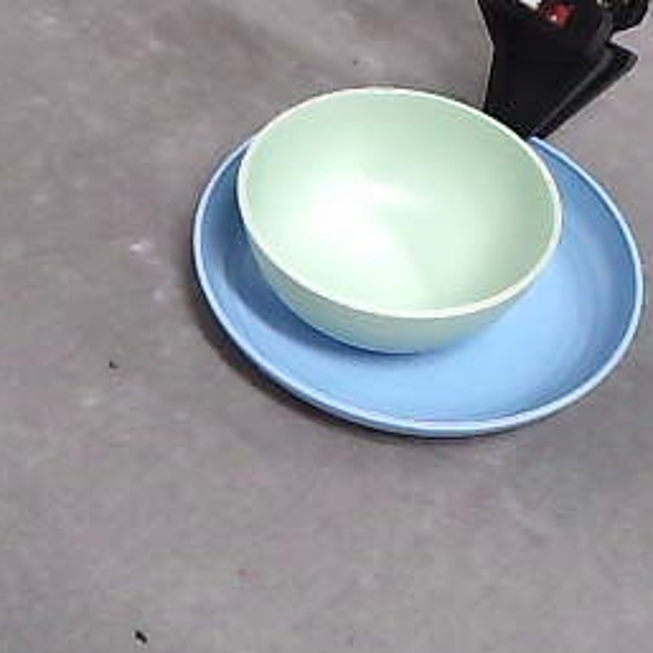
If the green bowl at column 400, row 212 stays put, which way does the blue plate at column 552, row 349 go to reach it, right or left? left
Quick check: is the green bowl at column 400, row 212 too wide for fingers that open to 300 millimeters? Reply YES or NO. NO
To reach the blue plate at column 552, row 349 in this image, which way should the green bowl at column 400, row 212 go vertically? down
